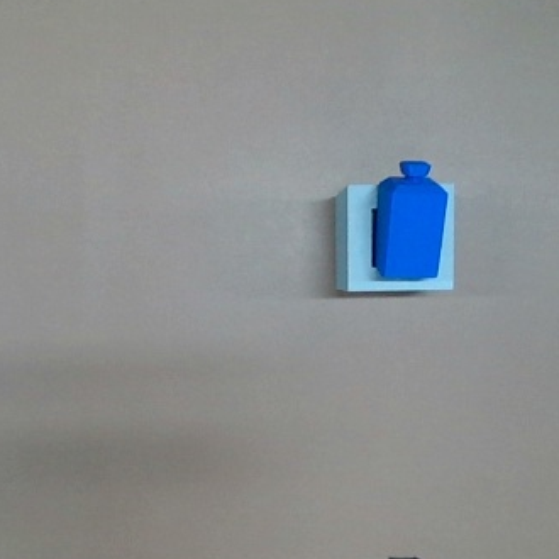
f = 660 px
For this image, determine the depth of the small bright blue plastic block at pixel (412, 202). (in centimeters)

approx. 51 centimeters

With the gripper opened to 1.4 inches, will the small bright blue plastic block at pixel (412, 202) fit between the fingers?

nope

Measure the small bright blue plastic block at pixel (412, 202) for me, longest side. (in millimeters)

approx. 91 millimeters

